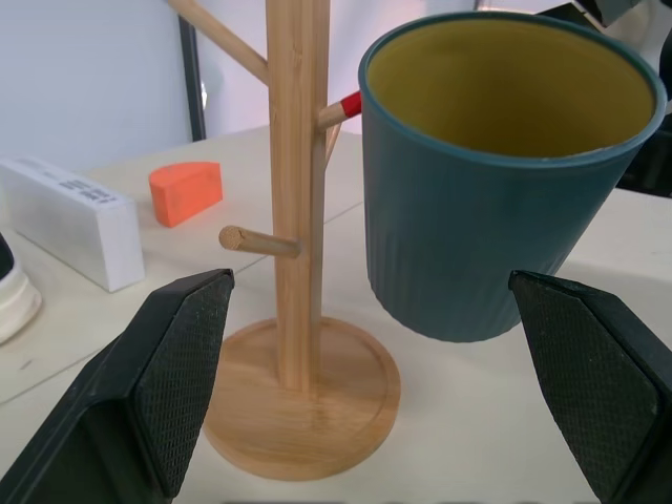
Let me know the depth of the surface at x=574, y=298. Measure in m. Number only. 0.077
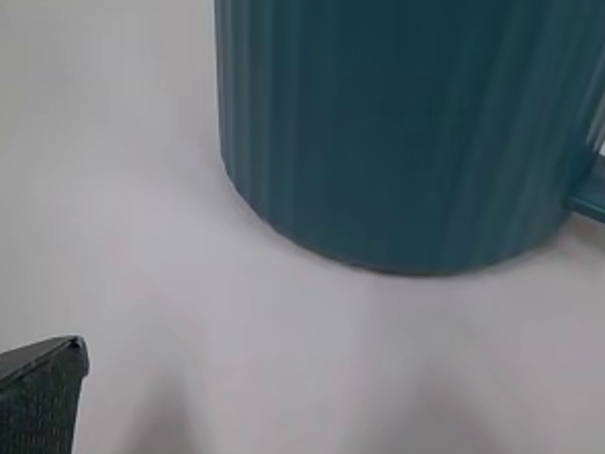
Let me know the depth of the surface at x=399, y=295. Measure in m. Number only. 0.139
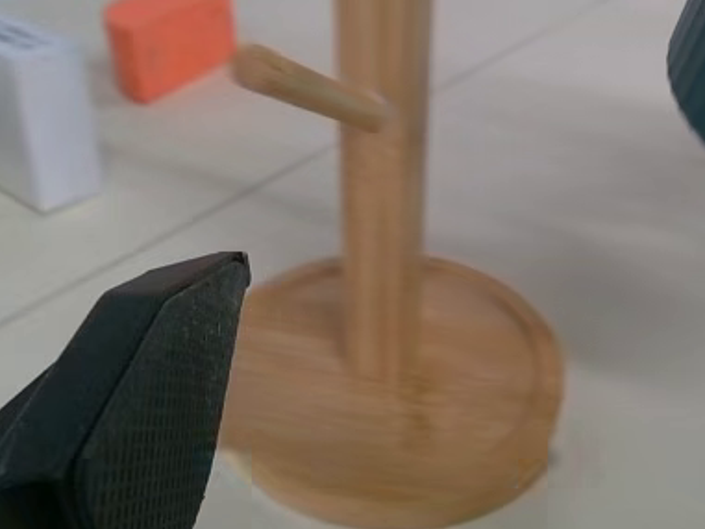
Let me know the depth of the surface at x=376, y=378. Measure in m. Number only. 0.256
